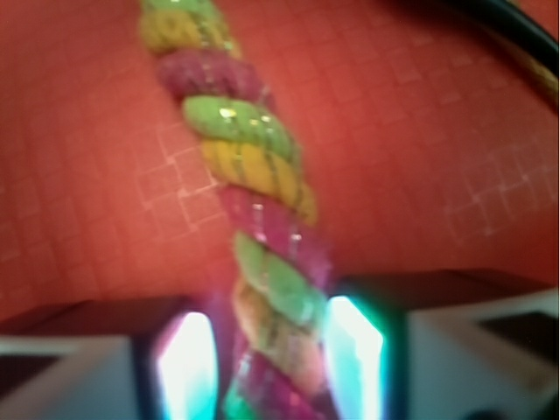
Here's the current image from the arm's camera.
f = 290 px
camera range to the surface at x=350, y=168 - 67 mm
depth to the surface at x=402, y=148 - 68 mm
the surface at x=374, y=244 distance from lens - 66 mm
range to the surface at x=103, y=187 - 66 mm
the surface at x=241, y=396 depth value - 56 mm
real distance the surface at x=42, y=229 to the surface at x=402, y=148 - 88 mm
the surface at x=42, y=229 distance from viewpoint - 65 mm
